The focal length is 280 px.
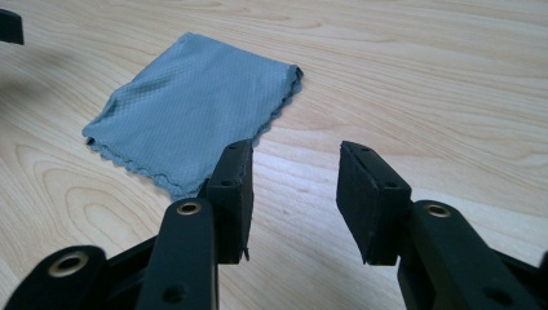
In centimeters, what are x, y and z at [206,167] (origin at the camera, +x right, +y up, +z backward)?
(-4.1, -0.8, -17.3)

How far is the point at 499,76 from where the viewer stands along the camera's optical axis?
0.18 metres

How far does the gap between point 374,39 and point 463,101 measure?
3.39 inches

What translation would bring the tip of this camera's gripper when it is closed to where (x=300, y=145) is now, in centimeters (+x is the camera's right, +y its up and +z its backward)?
(0.8, 1.2, -6.2)

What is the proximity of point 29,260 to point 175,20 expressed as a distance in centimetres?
24.3

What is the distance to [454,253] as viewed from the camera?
0.05 meters

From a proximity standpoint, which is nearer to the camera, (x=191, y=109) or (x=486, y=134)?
(x=486, y=134)

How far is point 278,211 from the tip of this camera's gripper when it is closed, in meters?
0.05

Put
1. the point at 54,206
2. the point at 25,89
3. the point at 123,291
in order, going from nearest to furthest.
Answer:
the point at 123,291, the point at 54,206, the point at 25,89

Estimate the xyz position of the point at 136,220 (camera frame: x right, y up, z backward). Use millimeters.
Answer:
(-79, -38, -160)

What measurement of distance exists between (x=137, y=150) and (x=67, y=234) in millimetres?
62

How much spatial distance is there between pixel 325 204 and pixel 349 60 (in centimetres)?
12.3

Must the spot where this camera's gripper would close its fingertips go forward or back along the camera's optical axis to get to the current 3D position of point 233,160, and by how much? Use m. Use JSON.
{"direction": "back", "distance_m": 0.021}

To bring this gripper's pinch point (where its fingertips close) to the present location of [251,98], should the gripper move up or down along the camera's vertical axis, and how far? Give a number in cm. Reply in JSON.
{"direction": "up", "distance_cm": 4.7}

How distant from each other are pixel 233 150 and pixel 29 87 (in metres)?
0.27

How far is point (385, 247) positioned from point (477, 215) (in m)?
0.10

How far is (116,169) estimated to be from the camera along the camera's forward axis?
0.18 metres

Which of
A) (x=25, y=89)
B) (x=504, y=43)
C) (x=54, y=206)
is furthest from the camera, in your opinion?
(x=25, y=89)

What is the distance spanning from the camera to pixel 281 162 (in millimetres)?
169

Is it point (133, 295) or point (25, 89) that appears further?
point (25, 89)

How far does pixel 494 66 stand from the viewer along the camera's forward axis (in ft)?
0.62

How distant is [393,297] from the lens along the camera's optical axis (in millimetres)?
120

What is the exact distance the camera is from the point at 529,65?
7.33 inches

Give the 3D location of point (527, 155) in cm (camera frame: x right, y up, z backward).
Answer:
(13.6, 0.0, -14.9)

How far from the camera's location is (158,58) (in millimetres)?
233

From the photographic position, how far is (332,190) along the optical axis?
0.503ft

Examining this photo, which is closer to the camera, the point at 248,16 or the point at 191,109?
the point at 191,109
